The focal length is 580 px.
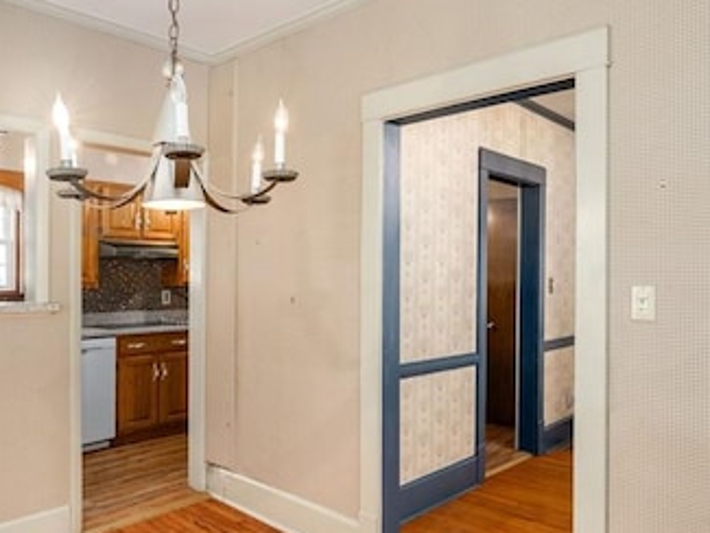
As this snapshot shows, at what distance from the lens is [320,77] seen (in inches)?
124

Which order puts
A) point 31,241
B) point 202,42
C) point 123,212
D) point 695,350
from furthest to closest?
point 123,212, point 202,42, point 31,241, point 695,350

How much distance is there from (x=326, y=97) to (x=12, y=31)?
1654mm

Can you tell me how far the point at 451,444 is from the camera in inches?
152

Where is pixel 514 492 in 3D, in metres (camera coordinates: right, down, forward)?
(1.02, 1.51, 4.04)

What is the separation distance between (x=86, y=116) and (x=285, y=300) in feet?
4.99

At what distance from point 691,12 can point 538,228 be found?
2883mm

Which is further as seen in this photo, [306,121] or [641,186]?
[306,121]

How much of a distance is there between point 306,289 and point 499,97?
4.49 ft

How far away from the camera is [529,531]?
3425 mm

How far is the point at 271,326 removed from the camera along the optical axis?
11.1 feet

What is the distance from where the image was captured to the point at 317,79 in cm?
316

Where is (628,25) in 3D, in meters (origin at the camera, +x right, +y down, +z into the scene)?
(0.95, -0.86, 2.24)

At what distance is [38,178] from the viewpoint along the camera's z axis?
284 centimetres

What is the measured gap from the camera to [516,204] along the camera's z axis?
211 inches

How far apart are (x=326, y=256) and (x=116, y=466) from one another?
8.19 feet

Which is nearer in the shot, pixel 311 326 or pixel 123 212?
pixel 311 326

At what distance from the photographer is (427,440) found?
142 inches

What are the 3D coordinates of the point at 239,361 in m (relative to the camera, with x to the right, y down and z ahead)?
(-0.75, 0.60, 3.57)

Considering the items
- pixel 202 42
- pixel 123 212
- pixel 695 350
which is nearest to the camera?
pixel 695 350

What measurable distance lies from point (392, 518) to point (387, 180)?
1687 mm

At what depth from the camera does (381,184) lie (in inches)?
113

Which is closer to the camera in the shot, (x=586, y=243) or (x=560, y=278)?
(x=586, y=243)
